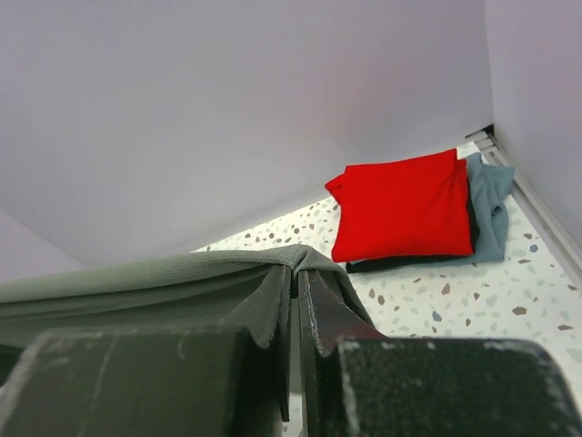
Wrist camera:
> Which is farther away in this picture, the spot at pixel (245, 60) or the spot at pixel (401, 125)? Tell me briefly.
the spot at pixel (401, 125)
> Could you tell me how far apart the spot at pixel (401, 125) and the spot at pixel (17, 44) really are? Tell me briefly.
It's about 0.755 metres.
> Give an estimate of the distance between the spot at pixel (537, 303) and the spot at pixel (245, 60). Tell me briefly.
About 0.651 metres apart.
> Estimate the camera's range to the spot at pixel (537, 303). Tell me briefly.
About 0.547 metres from the camera.
